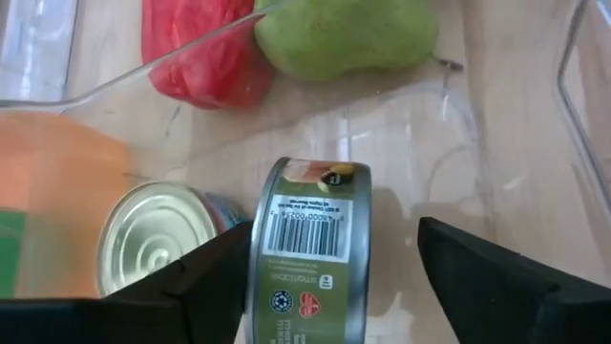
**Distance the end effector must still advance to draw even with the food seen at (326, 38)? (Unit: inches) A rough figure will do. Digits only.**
2

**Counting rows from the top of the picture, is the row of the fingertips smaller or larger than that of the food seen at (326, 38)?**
larger

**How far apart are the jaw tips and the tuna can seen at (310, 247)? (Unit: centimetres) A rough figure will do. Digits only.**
2

